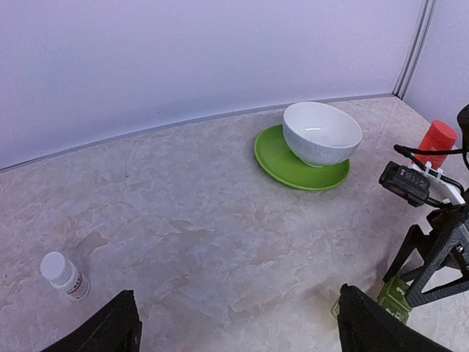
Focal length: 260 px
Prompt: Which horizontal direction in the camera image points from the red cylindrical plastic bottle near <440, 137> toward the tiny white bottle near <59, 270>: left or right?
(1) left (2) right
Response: 1

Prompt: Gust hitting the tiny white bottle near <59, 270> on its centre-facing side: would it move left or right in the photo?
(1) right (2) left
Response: 2

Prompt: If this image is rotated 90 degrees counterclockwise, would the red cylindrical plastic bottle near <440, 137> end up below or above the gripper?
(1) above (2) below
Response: 1

